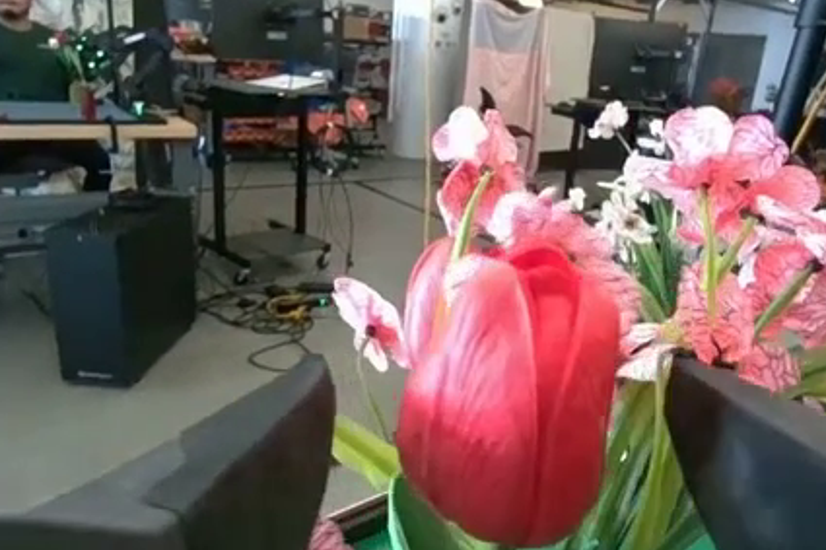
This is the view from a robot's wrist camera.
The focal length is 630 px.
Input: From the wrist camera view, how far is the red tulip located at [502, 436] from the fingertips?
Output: 0.4 in
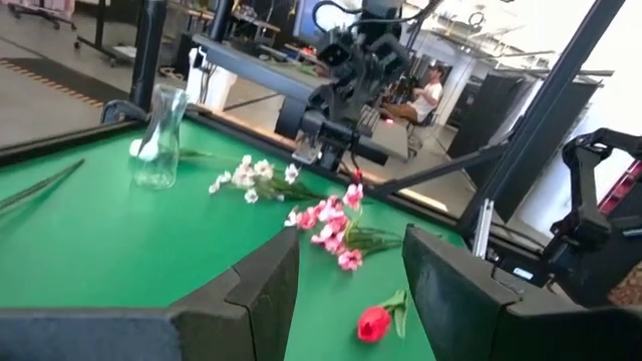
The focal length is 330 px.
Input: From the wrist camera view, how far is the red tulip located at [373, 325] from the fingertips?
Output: 11.0 in
